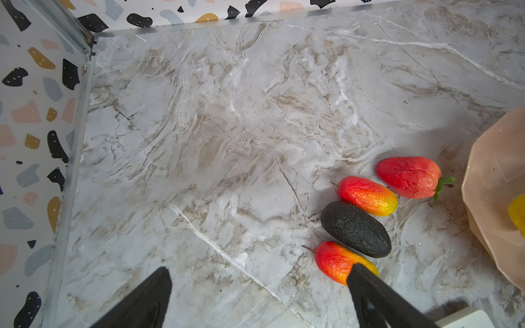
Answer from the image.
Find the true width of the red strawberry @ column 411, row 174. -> 5.5 centimetres
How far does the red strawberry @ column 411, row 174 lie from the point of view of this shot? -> 25.1 centimetres
